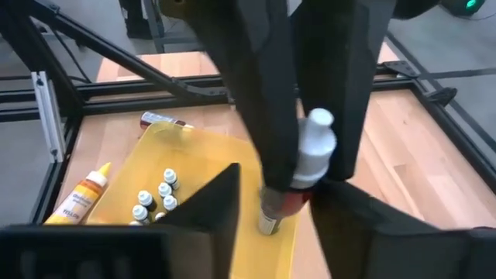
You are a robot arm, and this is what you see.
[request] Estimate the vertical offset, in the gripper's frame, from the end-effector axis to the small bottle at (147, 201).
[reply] 15.2 cm down
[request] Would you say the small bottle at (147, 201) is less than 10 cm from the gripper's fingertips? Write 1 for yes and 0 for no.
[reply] 0
